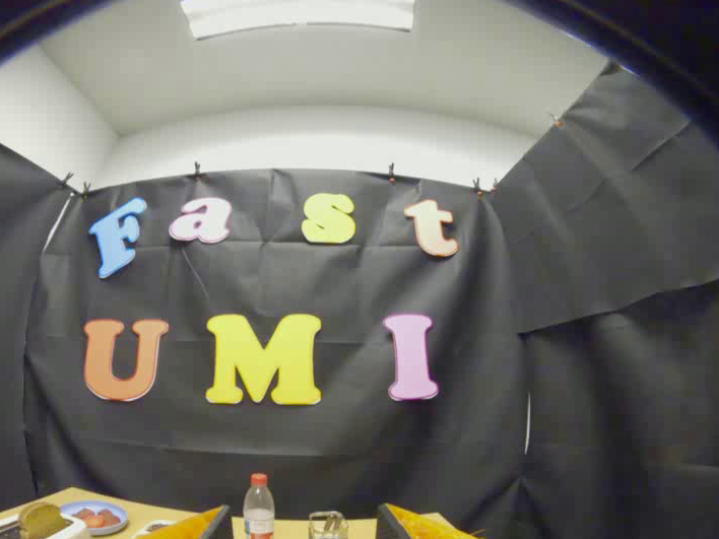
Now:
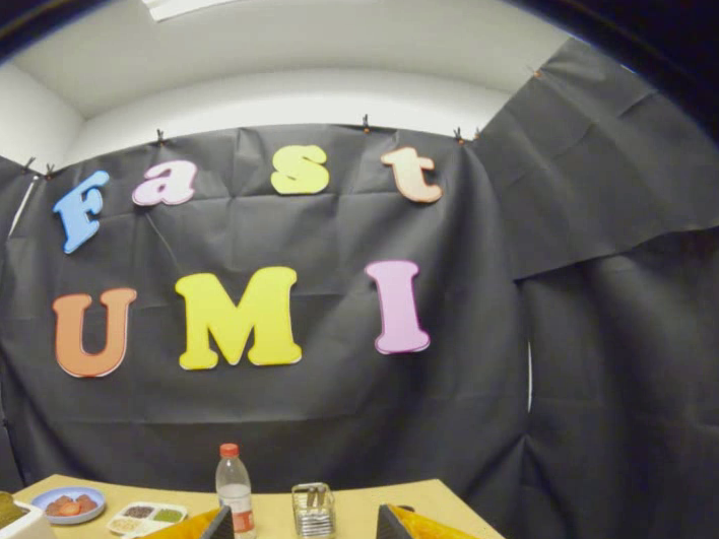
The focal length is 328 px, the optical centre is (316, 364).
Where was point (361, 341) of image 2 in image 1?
[375, 388]
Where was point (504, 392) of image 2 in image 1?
[503, 436]
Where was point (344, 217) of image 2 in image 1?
[367, 269]
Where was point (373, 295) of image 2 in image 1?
[389, 346]
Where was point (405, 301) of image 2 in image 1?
[418, 353]
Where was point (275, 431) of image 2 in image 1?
[292, 464]
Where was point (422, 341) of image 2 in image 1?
[431, 390]
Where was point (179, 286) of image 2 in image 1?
[210, 324]
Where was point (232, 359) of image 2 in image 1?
[255, 397]
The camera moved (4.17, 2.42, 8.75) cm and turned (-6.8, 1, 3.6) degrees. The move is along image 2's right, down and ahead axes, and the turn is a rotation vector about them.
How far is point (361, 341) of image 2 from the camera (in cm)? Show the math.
Match in image 1: (375, 388)
Lens distortion: small
Corrected for the turn = (375, 388) rotated by (6.8, -1, -3.6) degrees = (369, 345)
Disparity in x = 369 − 361 = 8 px, too small to triangulate
Depth ≈ 92.5 cm
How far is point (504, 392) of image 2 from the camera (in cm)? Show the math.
Match in image 1: (503, 436)
Lens distortion: too large to triangulate
Depth ≈ 87.3 cm
